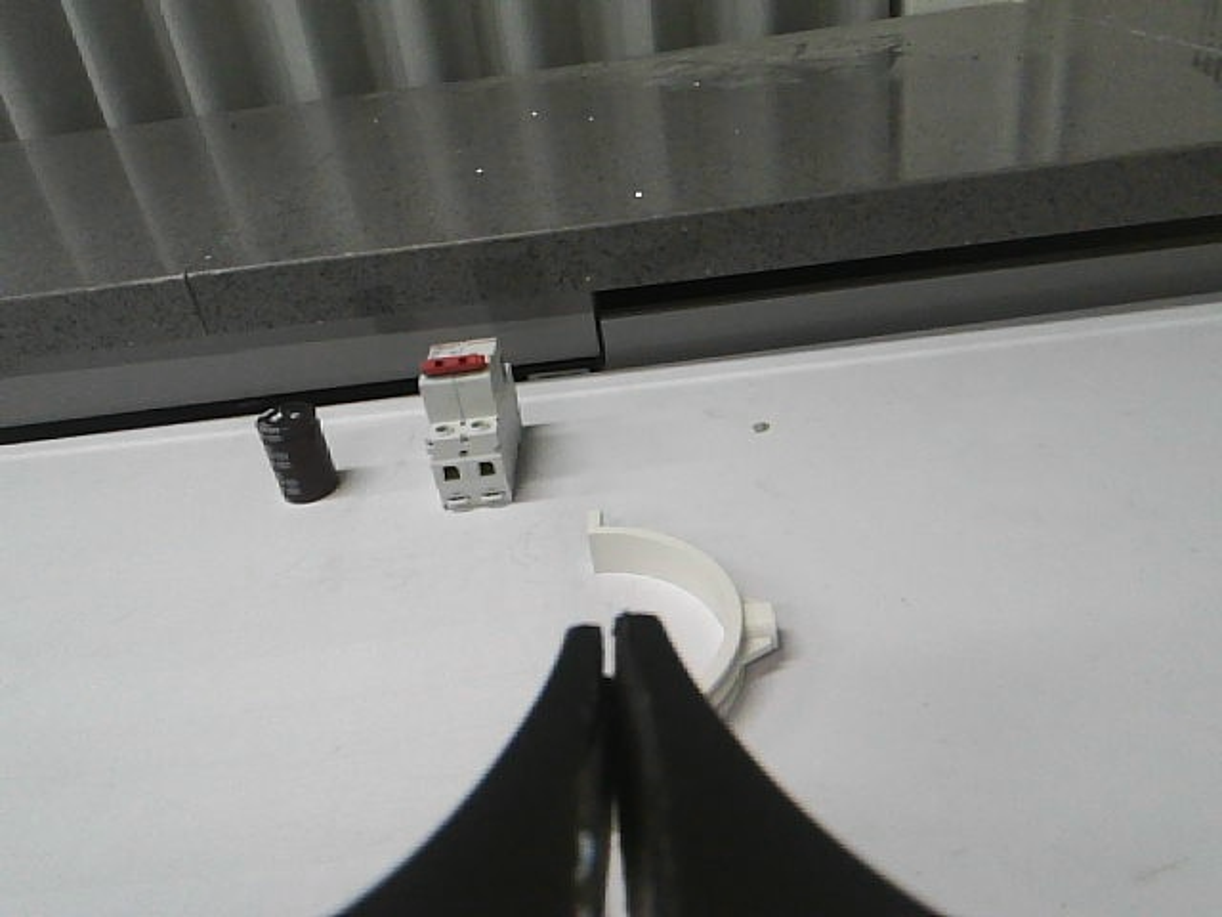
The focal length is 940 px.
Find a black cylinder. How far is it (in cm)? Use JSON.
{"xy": [296, 455], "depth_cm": 48.4}
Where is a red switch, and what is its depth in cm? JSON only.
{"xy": [470, 425], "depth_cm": 45.7}
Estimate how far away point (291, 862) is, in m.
0.305
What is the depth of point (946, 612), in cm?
36.3
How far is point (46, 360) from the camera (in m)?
0.589
